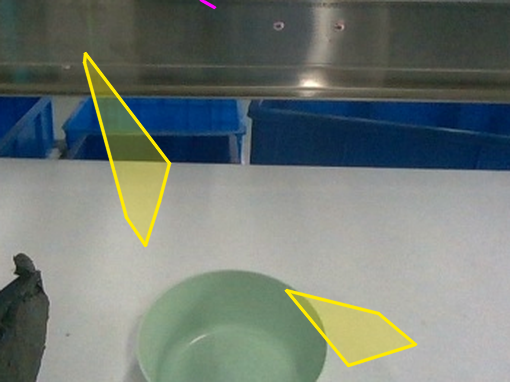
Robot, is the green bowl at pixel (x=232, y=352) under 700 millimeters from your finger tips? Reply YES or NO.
YES
